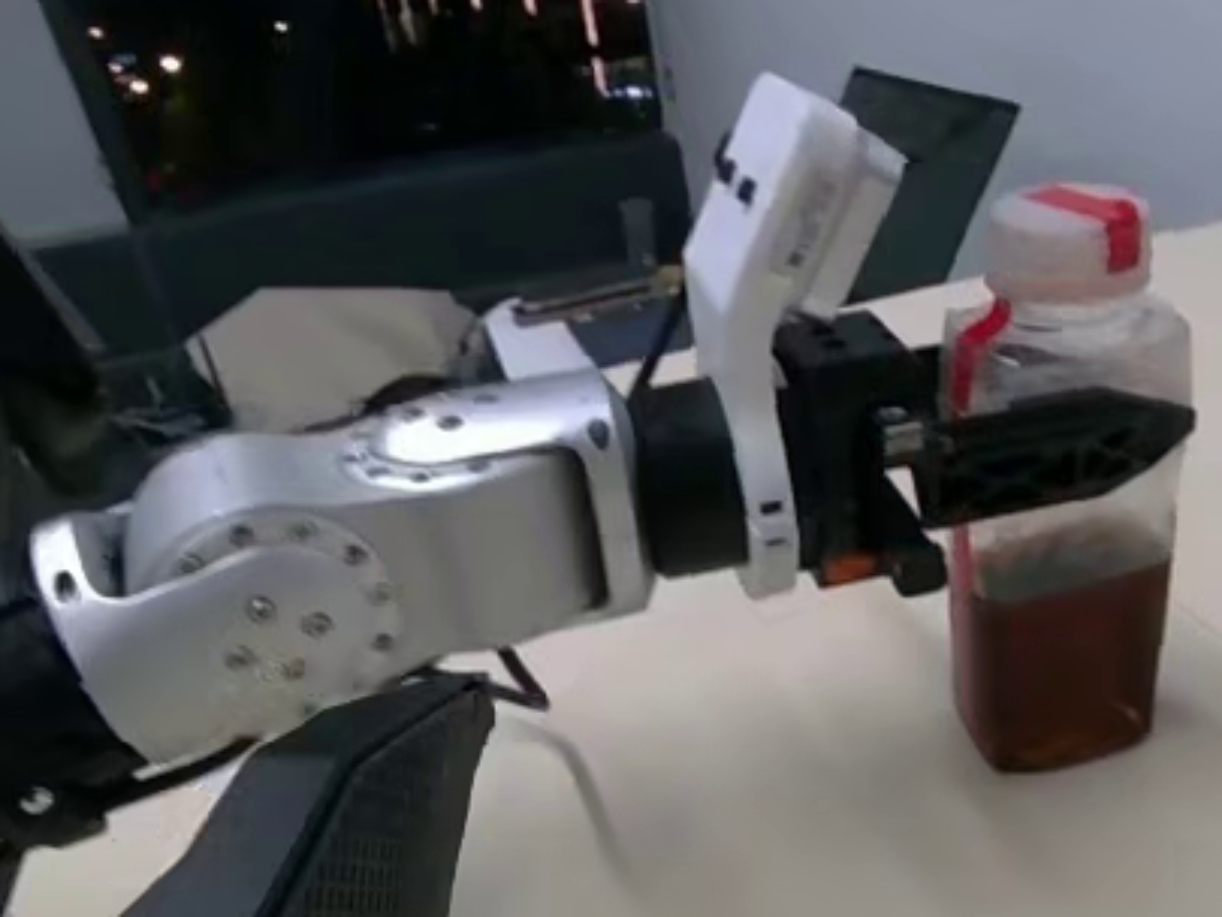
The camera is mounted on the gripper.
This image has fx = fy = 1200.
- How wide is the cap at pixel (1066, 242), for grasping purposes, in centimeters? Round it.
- approx. 4 cm
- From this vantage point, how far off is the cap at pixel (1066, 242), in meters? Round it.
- approx. 0.29 m
